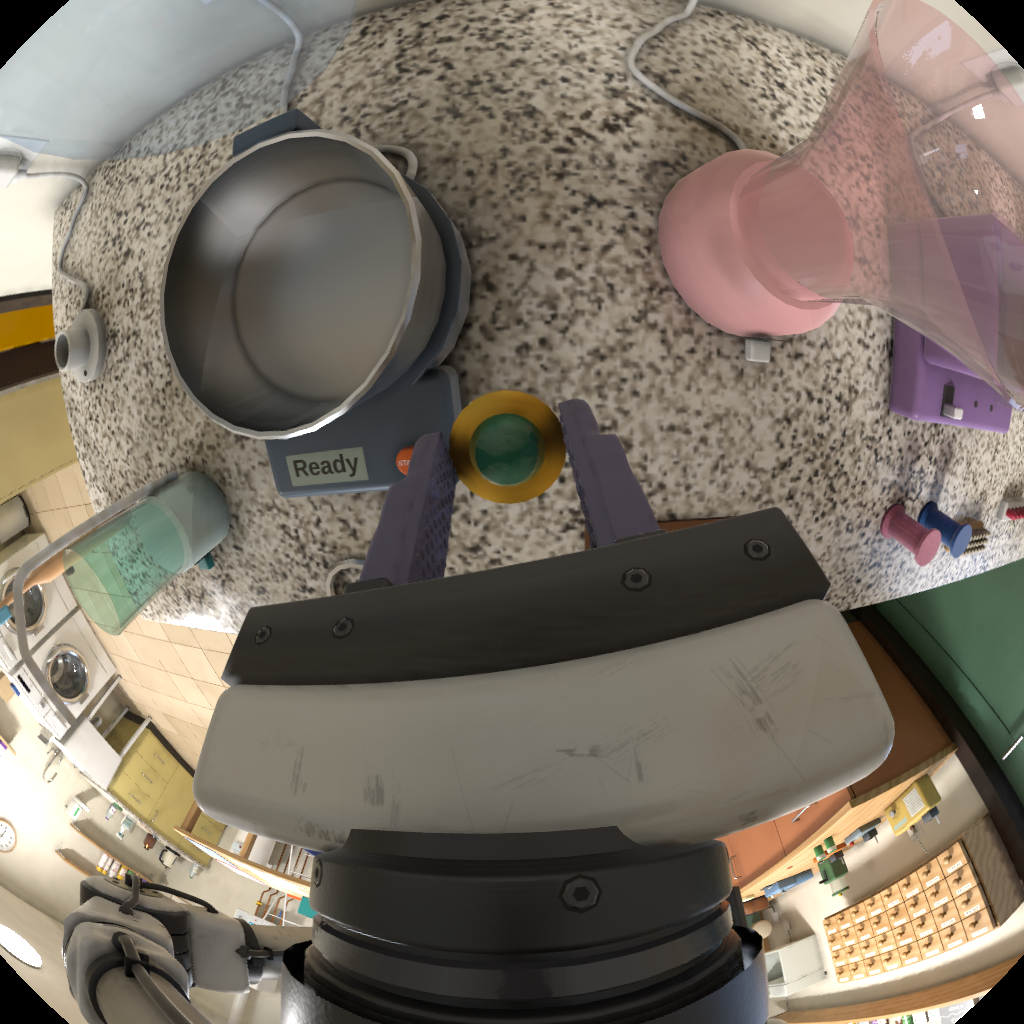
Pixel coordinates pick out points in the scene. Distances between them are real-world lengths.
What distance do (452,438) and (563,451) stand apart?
41 millimetres

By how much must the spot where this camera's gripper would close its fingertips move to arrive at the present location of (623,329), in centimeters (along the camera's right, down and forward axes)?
(7.5, -9.2, 9.2)

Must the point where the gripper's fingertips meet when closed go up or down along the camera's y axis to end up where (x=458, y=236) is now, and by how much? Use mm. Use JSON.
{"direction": "up", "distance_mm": 136}

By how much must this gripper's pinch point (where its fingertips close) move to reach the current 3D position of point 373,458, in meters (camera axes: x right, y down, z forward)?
(-0.085, -0.006, 0.095)

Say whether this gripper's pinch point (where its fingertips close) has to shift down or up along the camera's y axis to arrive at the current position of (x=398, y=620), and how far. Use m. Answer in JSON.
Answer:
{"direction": "down", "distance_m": 0.045}

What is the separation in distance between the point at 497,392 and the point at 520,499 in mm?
42

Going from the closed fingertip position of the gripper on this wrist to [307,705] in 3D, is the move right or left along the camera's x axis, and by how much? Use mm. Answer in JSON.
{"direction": "left", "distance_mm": 30}

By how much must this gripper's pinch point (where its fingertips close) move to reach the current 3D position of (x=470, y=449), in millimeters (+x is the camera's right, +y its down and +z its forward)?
(-13, 5, -4)

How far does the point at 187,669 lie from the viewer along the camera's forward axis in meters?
1.801

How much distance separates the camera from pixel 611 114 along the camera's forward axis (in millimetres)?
175

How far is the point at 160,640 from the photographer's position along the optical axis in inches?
67.77

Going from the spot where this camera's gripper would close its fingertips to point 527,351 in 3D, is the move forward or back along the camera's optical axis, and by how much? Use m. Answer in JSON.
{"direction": "forward", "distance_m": 0.102}

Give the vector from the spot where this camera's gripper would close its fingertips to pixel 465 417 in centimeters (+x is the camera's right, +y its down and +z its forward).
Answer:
(-1.4, -0.7, -0.6)

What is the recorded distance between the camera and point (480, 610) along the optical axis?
0.206ft

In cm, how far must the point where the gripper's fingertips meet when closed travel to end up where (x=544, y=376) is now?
12.7

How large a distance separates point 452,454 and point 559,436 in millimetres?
40

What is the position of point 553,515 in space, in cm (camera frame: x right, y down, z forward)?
(3.1, 0.3, 30.0)

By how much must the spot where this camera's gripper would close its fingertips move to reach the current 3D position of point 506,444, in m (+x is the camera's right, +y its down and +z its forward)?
(0.001, 0.004, -0.012)

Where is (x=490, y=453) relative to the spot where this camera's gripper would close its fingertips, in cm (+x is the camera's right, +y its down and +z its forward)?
(-0.5, 0.7, -1.1)

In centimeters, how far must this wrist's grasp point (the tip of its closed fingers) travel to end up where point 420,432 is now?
10.3
